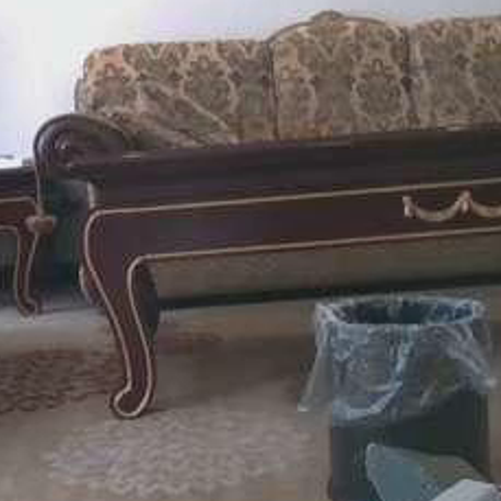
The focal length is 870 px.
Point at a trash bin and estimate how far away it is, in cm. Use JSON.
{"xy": [401, 373], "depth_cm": 107.2}
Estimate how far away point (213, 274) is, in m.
2.747
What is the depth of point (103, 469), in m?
1.408
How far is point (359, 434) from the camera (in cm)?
111.7
